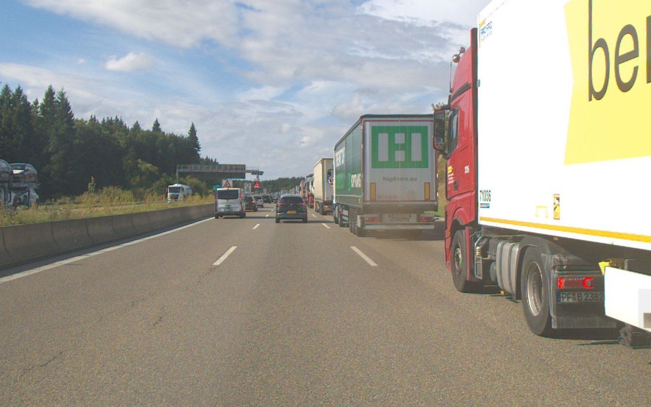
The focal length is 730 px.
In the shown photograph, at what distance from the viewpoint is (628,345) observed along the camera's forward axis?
686 cm

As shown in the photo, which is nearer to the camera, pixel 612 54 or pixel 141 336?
pixel 612 54

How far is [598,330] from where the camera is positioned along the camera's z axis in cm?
793

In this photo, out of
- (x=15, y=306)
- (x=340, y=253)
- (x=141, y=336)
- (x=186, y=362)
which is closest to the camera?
(x=186, y=362)

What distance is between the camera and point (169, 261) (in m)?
17.1

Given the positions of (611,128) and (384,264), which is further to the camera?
(384,264)

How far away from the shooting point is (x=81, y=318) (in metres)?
9.18

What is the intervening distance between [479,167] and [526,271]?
2355 mm

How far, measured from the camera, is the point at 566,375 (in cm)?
639

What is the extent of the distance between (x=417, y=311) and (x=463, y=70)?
4.29 meters

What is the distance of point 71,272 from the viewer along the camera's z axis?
1469 cm

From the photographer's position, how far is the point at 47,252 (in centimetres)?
1915

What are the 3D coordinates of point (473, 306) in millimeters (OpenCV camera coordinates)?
(2053, 1369, 10288)

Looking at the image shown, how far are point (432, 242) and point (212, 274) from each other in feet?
35.8

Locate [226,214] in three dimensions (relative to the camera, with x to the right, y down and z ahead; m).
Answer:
(-6.55, 0.72, 48.66)

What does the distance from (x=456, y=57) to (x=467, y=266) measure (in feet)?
11.2

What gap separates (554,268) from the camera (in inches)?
304

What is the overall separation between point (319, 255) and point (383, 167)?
20.8ft

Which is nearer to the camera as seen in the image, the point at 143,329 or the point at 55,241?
the point at 143,329

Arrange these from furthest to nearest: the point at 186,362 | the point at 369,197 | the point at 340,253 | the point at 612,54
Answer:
the point at 369,197
the point at 340,253
the point at 186,362
the point at 612,54

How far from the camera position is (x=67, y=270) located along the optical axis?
15.2 metres

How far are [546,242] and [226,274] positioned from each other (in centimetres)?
771

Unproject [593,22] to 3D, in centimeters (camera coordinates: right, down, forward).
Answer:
(243, -157, 669)
